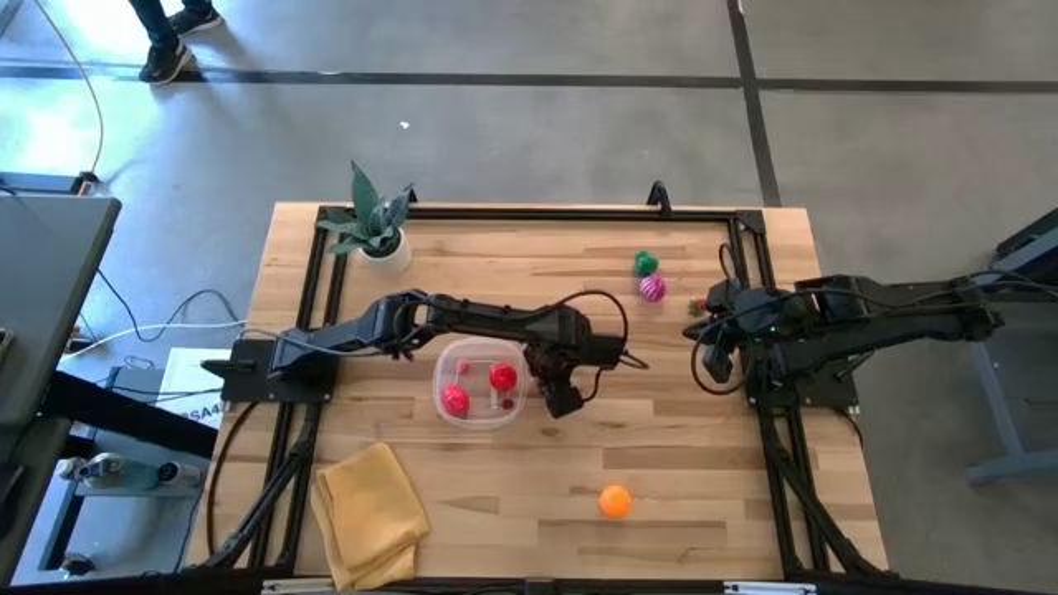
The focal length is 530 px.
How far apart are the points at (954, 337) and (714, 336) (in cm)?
35.2
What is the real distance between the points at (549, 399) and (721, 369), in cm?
29.8
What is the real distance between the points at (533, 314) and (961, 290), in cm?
59.1
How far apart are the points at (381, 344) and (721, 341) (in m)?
0.51
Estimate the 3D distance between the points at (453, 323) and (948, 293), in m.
0.68
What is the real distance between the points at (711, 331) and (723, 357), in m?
0.06
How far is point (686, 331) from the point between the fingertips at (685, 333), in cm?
1.3
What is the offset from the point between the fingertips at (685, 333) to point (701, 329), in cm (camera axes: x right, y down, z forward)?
1.5, -0.8, -4.1
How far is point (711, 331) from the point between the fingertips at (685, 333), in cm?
7.4
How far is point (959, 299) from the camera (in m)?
0.71
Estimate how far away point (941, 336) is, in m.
0.79
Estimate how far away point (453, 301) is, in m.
0.76
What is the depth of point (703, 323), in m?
0.86
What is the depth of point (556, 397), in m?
0.92
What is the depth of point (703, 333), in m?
0.84
